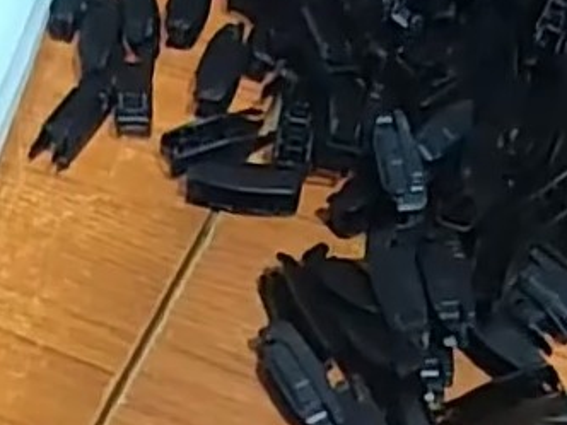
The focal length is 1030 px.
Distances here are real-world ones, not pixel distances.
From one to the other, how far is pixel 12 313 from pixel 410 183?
0.171 metres

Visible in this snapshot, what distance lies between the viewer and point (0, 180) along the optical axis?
1.469 ft

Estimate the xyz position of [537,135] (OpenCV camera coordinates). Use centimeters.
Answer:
(10.8, -3.2, 44.7)

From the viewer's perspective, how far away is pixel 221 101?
46.7cm

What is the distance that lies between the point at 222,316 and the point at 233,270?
0.073ft

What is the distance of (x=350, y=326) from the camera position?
0.399 meters

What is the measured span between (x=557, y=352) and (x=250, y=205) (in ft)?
0.467

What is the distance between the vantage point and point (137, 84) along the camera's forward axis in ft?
1.573

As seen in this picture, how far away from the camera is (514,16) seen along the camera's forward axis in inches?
18.12

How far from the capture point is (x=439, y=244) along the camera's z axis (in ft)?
1.356

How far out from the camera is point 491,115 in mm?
463

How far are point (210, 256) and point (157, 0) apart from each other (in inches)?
5.85

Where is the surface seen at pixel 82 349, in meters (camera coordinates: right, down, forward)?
(-0.080, 0.055, 0.404)

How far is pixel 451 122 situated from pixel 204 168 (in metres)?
0.112

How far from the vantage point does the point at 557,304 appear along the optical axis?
420 mm

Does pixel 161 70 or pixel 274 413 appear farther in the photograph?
pixel 161 70

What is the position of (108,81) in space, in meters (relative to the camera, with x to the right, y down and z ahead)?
(-0.081, -0.060, 0.474)

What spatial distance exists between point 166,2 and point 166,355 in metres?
0.188

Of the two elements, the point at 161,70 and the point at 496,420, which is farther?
the point at 161,70

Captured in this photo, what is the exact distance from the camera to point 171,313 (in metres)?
0.416
